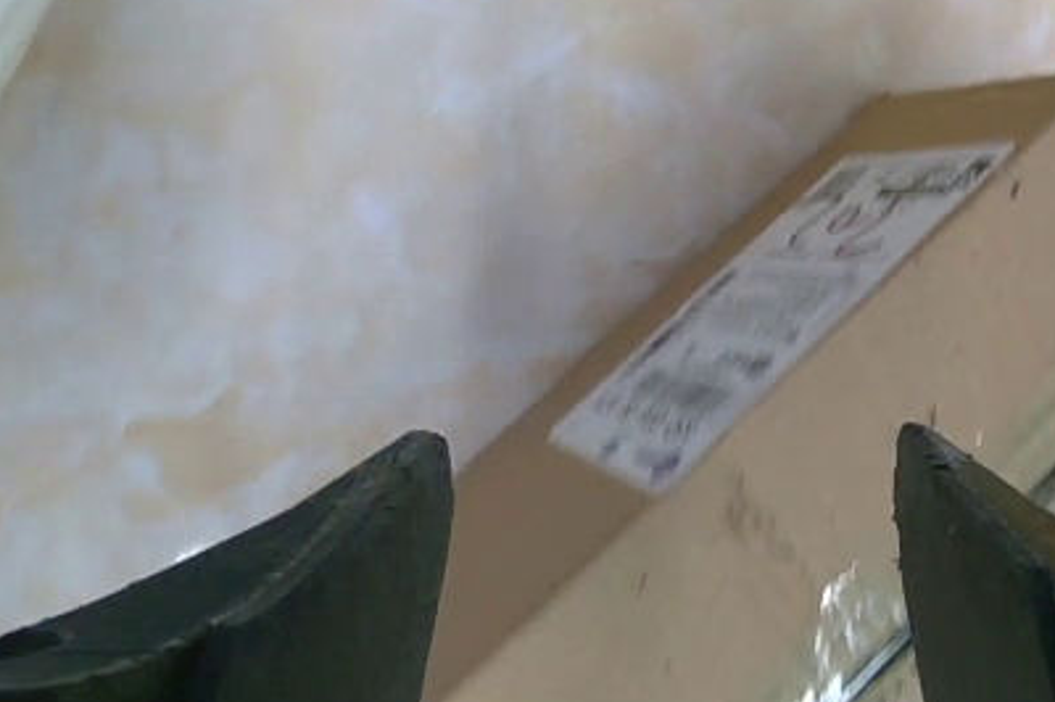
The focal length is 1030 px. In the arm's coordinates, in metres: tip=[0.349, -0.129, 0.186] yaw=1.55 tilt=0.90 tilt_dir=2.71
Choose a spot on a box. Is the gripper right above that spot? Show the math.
Box: at (668, 595)
Spot straight below the gripper: (412, 352)
Error right in the picture ≈ 0.034 m
Error up in the picture ≈ -0.047 m
Picture right, in the arm's axes = (cos(yaw), sin(yaw)) = (cos(1.55), sin(1.55)) = (0.021, 1.000)
Picture up, in the arm's axes = (-sin(yaw), cos(yaw)) = (-1.000, 0.021)
Move = error right × picture right + error up × picture up = 0.034 × (0.021, 1.000) + (-0.047) × (-1.000, 0.021) = (0.048, 0.033) m
New position = tip + move = (0.349, -0.129) + (0.048, 0.033) = (0.397, -0.096) m
Distance to move = √(0.048² + 0.033²) = 0.058 m
Lined up (within 0.02 m)? 0.058 ≥ 0.02, so no
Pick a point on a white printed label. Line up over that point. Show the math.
White printed label: at (816, 265)
Spot straight below the gripper: (412, 352)
Error right in the picture ≈ 0.094 m
Error up in the picture ≈ 0.025 m
Picture right, in the arm's axes = (cos(yaw), sin(yaw)) = (cos(1.55), sin(1.55)) = (0.021, 1.000)
Picture up, in the arm's axes = (-sin(yaw), cos(yaw)) = (-1.000, 0.021)
Move = error right × picture right + error up × picture up = 0.094 × (0.021, 1.000) + 0.025 × (-1.000, 0.021) = (-0.023, 0.095) m
New position = tip + move = (0.349, -0.129) + (-0.023, 0.095) = (0.326, -0.034) m
Distance to move = √((-0.023)² + 0.095²) = 0.098 m
Lined up already (within 0.02 m)? 0.098 ≥ 0.02, so no
